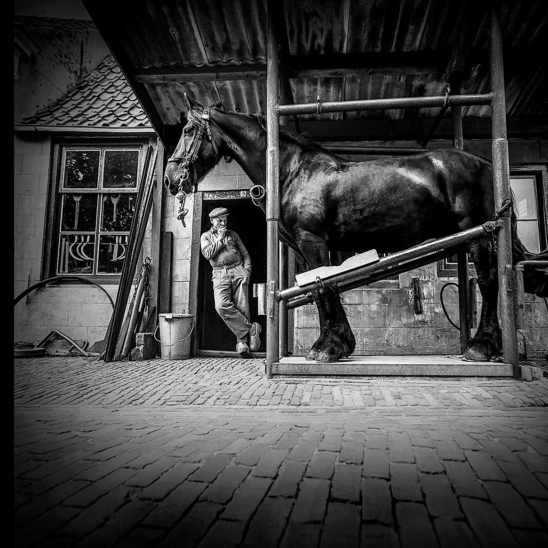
Operator: Tell me the distance from the viewpoint to the rusty metal pipe at x=394, y=259. Roughly is fine.
Robot: 355 centimeters
Operator: What depth would a depth sensor at the camera report for the concrete step platform? Roughly is fine.
Robot: 350 centimeters
Operator: Give an estimate of the overall length of the rusty metal pipe at x=394, y=259. Roughly is fine.
Robot: 165 centimeters
Operator: Tell me the width of the rusty metal pipe at x=394, y=259 in the real world. Roughly is fine.
Robot: 7 centimeters
Operator: How long is the concrete step platform from one end to the other? Roughly is fine.
Robot: 169 centimeters
